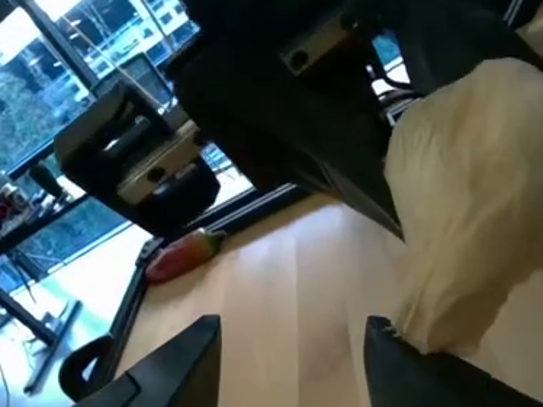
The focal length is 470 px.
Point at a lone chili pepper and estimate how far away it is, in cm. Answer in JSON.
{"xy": [180, 255], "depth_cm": 62.4}
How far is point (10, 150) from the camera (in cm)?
338.0
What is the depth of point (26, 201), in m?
2.230
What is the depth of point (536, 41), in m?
0.479
